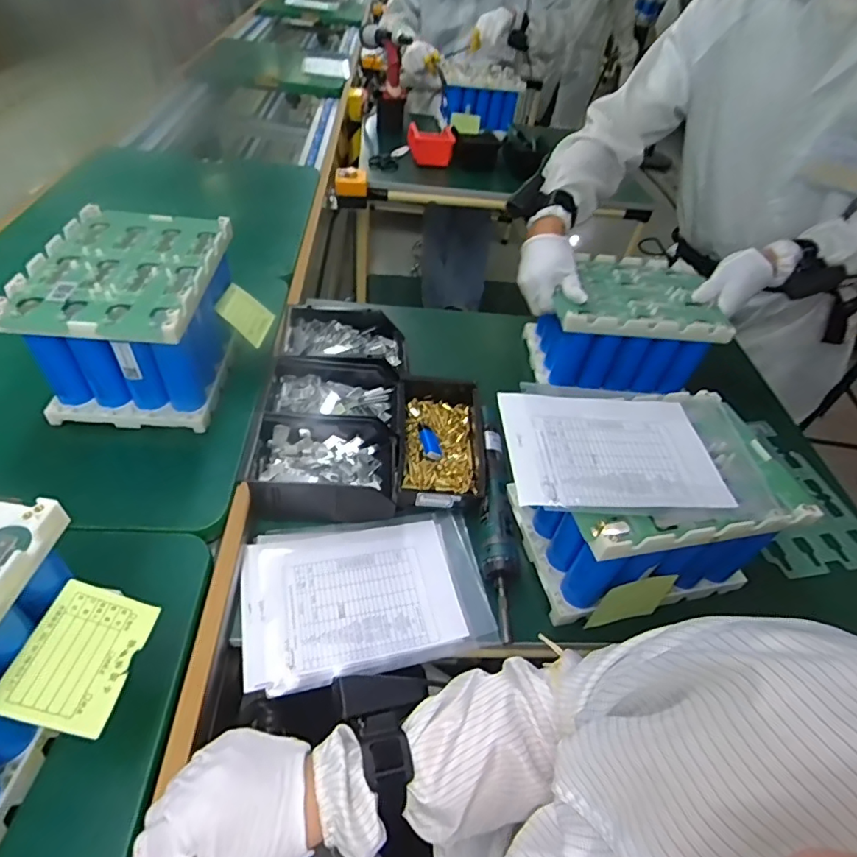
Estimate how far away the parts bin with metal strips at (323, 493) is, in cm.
60.9
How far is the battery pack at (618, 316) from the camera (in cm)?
78.7
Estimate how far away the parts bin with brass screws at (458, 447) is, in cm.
65.7
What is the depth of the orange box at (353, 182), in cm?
121.6
